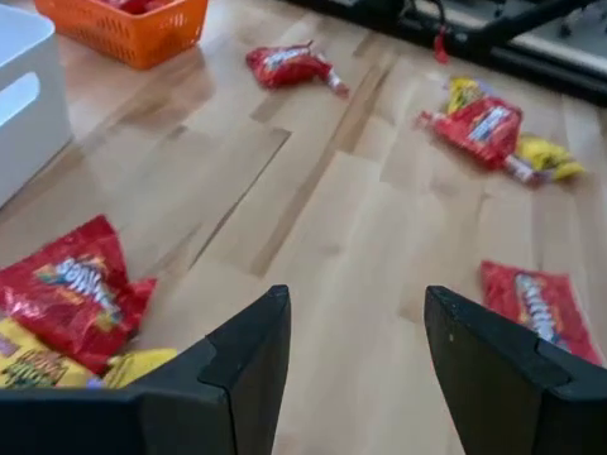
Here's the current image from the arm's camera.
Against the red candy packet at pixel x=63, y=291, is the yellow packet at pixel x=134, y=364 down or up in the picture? Down
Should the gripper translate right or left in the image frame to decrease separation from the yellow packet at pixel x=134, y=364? Left
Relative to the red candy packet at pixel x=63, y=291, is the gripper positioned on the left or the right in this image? Right
